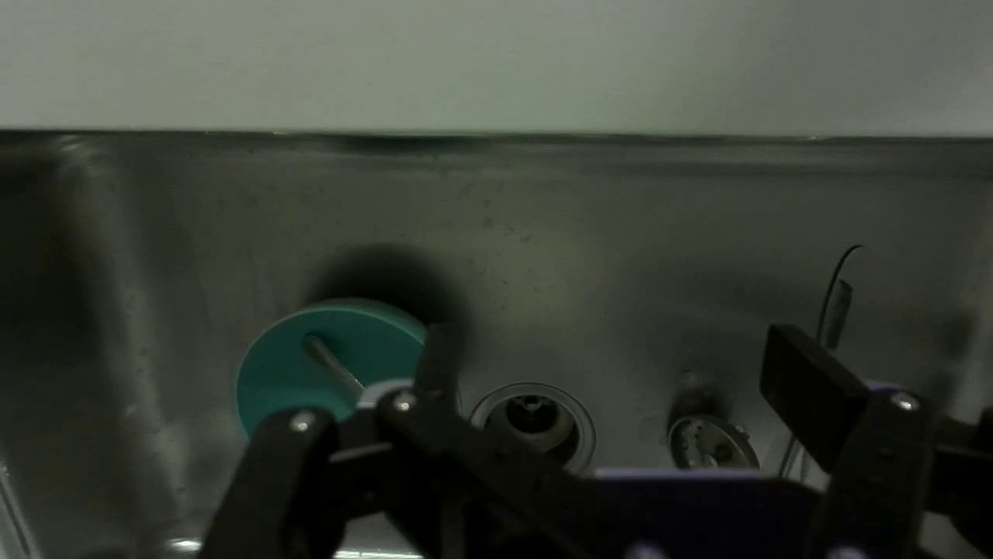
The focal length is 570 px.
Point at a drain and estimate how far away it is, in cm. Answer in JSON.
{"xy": [529, 410], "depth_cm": 50.5}
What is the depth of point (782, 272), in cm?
43.7
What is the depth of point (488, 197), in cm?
42.7
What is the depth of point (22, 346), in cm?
45.4
